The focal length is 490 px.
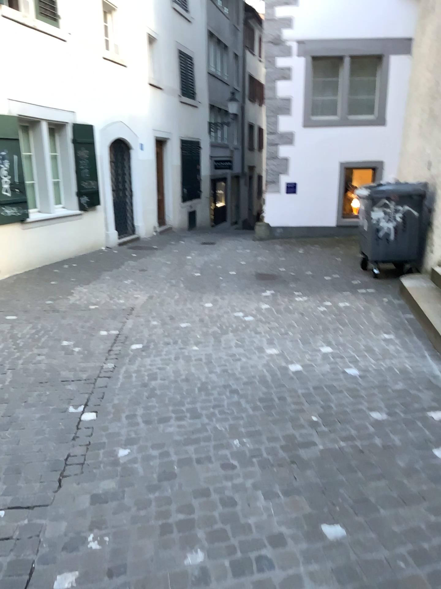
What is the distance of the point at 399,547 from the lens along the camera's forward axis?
6.19ft

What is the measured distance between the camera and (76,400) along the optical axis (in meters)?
3.59

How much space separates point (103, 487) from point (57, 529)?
1.13ft

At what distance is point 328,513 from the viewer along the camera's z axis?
6.97ft

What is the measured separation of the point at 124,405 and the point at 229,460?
1122 millimetres

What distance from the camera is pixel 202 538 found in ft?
6.67

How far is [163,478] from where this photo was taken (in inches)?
99.1

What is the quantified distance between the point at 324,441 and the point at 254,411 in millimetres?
585

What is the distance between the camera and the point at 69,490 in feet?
8.07

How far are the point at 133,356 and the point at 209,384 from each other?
3.38ft

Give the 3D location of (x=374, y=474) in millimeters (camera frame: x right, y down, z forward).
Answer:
(757, 908, 2396)

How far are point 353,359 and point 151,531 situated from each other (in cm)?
242

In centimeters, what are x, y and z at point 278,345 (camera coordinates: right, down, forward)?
(54, 53, 453)

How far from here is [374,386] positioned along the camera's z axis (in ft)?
11.4

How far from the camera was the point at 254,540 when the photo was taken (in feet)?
6.54

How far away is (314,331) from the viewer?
4840 mm

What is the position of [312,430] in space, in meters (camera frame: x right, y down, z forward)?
(0.55, 0.84, 2.90)
